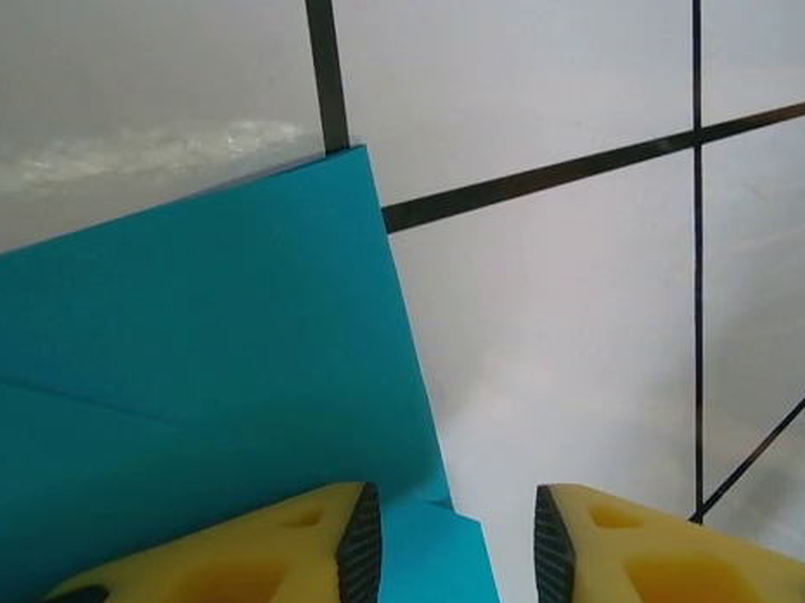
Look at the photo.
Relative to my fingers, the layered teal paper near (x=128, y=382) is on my left.
